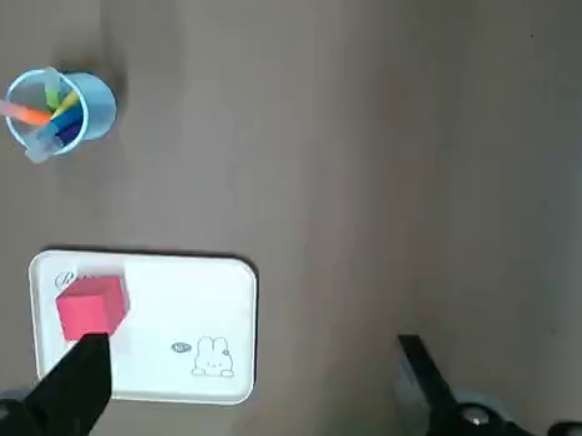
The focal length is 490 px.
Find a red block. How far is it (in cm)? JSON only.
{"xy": [92, 307], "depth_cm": 59.8}
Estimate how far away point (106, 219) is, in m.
0.64
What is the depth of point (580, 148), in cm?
61.0
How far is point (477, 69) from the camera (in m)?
0.59
